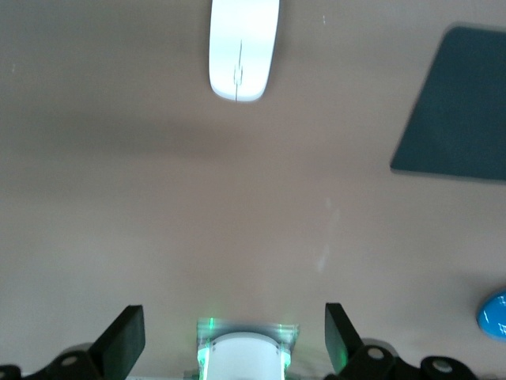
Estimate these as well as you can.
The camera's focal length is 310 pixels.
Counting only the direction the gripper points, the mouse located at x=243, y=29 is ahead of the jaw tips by 123 millimetres.
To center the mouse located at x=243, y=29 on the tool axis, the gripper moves 1 millimetre to the left and 197 millimetres up.
